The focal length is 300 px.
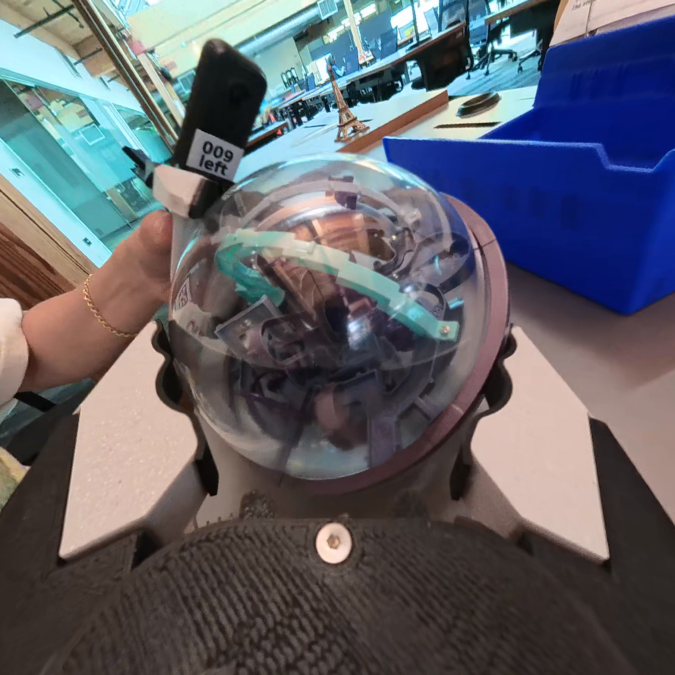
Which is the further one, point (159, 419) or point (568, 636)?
point (159, 419)

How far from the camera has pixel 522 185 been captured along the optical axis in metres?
0.197

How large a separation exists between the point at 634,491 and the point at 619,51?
41.5 cm

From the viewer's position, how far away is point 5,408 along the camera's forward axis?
7.116ft

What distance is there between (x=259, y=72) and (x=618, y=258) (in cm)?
25.6

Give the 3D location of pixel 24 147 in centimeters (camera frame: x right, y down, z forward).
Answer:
(-416.2, -252.5, 389.6)

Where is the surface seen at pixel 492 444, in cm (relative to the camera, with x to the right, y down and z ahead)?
(3.6, 2.5, 7.1)

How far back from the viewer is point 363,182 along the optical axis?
0.114 m

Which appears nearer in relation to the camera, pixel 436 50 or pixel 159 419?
pixel 159 419

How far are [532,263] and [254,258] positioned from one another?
8.85 inches

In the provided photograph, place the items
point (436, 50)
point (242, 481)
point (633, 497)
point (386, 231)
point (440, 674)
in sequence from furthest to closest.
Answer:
1. point (436, 50)
2. point (242, 481)
3. point (386, 231)
4. point (633, 497)
5. point (440, 674)

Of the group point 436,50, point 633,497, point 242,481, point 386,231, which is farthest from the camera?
point 436,50

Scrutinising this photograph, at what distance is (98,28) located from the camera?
3440 millimetres

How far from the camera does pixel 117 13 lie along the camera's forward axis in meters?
4.499

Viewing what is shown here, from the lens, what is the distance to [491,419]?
0.077m

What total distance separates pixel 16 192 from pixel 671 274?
1.114 m

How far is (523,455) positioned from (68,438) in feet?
0.345

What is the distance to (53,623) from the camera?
0.044m

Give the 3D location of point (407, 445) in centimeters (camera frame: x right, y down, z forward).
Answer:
(2.5, 3.8, 10.6)

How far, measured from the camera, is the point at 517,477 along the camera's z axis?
0.211ft

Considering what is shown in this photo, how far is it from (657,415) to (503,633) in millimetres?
167

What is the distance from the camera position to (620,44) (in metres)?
0.273

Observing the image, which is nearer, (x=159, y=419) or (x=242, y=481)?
(x=159, y=419)
